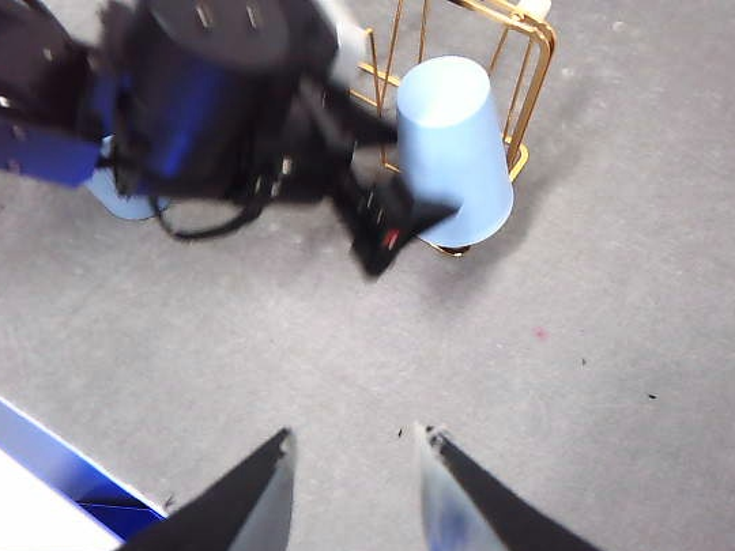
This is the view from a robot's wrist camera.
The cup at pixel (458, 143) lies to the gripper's right.
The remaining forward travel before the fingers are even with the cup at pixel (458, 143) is 11 in.
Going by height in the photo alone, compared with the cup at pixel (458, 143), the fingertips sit lower.
